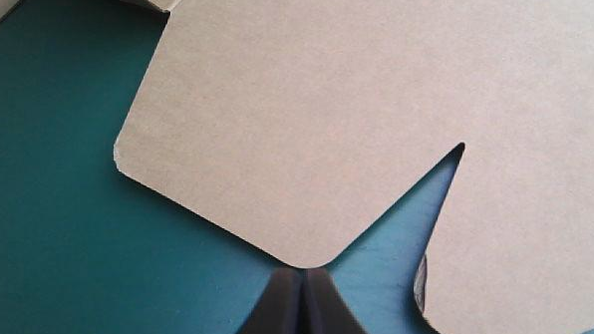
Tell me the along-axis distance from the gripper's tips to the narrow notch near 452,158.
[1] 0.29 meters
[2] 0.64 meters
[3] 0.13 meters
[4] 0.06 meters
3

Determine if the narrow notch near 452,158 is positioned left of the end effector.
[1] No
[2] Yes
1

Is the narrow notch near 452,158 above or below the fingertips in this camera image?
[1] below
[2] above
2

